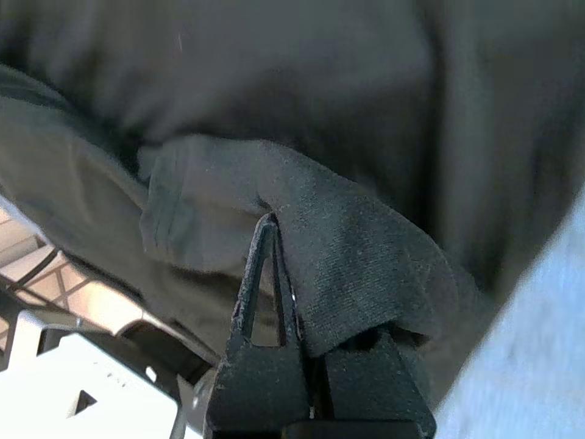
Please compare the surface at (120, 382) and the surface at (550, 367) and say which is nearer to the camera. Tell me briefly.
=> Closer: the surface at (550, 367)
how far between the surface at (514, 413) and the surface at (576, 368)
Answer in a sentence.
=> They're about 37mm apart.
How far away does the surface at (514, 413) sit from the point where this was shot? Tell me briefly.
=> About 187mm from the camera.
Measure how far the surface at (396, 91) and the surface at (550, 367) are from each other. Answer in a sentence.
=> The distance is about 132mm.
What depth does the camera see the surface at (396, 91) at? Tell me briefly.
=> About 143mm from the camera.
